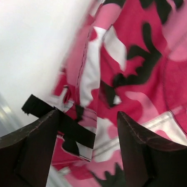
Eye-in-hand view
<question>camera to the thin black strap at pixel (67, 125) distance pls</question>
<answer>0.149 metres from the camera.</answer>
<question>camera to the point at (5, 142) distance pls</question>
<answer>0.076 metres from the camera.</answer>
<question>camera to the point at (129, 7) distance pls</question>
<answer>0.180 metres from the camera.</answer>
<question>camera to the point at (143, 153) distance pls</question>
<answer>0.067 metres from the camera.</answer>
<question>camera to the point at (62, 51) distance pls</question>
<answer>0.195 metres from the camera.</answer>
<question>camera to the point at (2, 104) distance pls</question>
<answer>0.214 metres from the camera.</answer>
